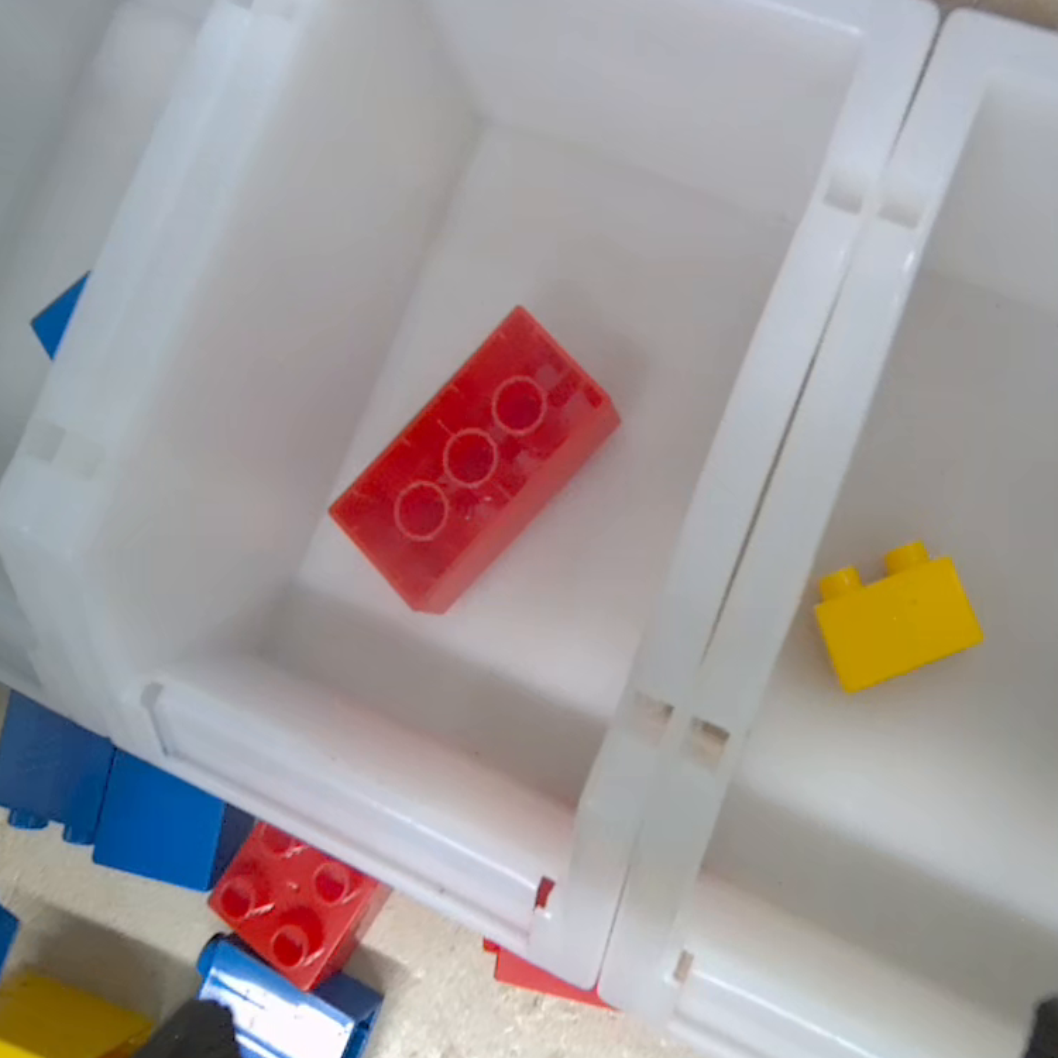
(1) The containers located at [845, 206] remains still. In the picture, must the small yellow lego located at [899, 617] travel down or up to get to it?
Solution: up
(2) Fingers open to 0.7 inches. Is the red oblong lego located at [474, 461] too wide for them?
Solution: Yes.
(3) Considering only the image's vertical axis, to reach the containers located at [845, 206], which way does the red oblong lego located at [474, 461] need to move?
Solution: up
(4) If the robot picked up the small yellow lego located at [899, 617], would it need to carry it left or right to reach the red oblong lego located at [474, 461]?
Solution: left
(5) Would a person carrying the containers located at [845, 206] over to the red oblong lego located at [474, 461] have to move it toward the right or the left side of the photo?
Solution: left
